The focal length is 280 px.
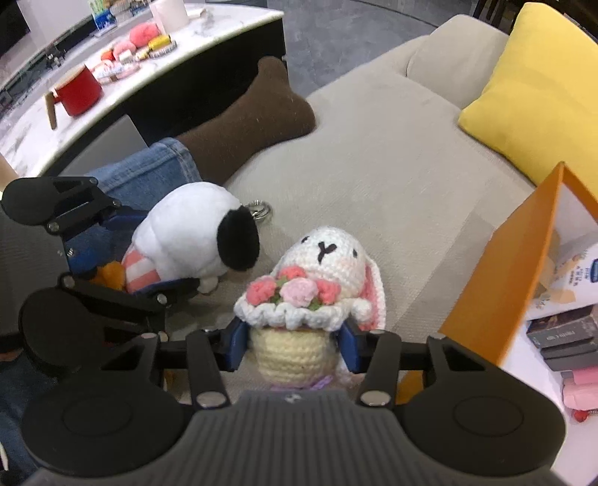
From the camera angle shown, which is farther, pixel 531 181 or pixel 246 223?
pixel 531 181

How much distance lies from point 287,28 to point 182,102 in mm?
1220

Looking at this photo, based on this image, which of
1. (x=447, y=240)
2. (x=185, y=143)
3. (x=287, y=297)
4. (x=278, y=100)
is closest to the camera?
(x=287, y=297)

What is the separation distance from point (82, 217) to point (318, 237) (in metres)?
0.147

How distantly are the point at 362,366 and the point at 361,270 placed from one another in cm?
6.6

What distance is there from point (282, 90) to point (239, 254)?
265 mm

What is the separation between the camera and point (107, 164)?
0.498m

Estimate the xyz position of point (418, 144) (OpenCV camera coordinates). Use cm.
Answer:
(14.4, -12.9, 29.2)

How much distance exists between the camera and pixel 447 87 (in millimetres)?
351

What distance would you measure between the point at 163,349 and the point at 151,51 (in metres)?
0.671

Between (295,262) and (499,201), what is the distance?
255 mm

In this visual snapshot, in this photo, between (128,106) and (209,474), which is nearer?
(209,474)

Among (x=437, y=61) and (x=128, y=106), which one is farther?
(x=128, y=106)

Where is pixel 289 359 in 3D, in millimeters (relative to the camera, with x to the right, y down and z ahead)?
(-3, 45, 112)

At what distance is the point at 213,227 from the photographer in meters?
0.163

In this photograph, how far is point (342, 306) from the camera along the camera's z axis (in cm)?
12.2

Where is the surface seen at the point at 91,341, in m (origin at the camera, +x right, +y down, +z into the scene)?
(-0.097, 0.041, 0.101)

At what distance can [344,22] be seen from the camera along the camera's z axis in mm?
1268

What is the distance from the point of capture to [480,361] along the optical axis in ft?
0.214

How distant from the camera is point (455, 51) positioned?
0.332 meters

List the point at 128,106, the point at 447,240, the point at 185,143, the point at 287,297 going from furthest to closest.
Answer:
the point at 128,106
the point at 185,143
the point at 447,240
the point at 287,297

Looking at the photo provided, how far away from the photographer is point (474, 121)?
0.271 meters

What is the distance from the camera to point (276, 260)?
0.248 meters
